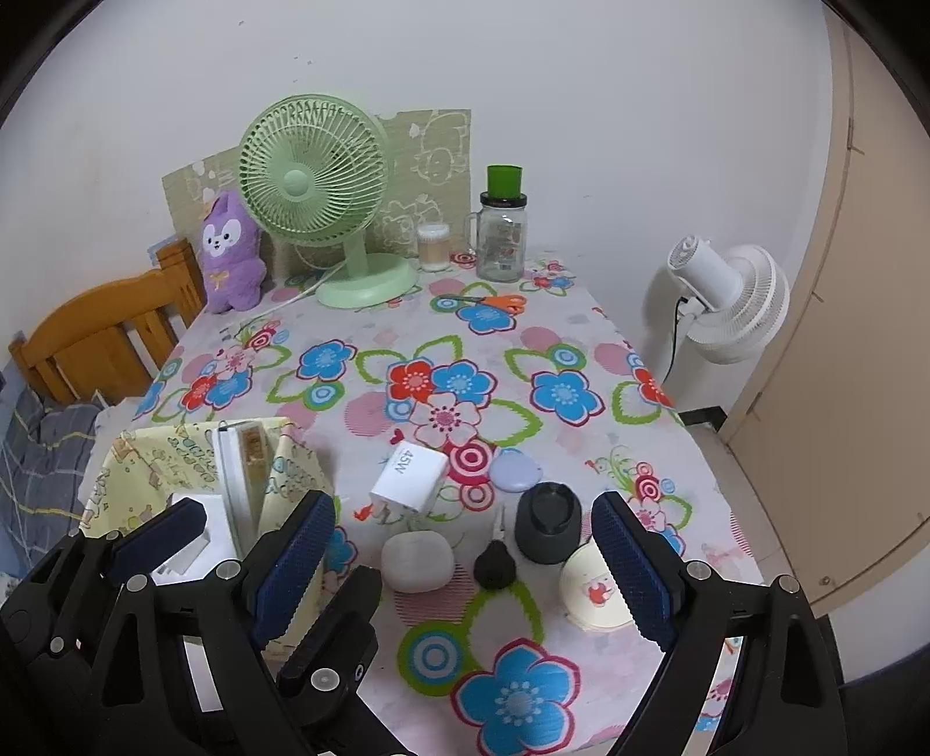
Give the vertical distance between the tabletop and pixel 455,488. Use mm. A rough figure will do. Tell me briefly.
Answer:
Its height is 0 millimetres.
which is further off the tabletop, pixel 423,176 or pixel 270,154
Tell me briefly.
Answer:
Pixel 270,154 is higher.
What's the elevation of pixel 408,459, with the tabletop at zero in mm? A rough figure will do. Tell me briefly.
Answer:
It's 26 millimetres up.
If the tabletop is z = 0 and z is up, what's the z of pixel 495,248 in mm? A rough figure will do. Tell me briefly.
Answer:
Its height is 58 millimetres.
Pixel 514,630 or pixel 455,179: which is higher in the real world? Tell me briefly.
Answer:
Pixel 455,179 is higher.
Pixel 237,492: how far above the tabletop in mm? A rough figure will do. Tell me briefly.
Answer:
Its height is 97 millimetres.
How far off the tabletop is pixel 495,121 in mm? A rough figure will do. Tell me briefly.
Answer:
It's 257 millimetres up.
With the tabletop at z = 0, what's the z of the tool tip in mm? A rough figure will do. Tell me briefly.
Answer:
The tips are 147 millimetres up.
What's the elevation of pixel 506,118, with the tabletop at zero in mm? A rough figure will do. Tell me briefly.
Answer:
It's 265 millimetres up.
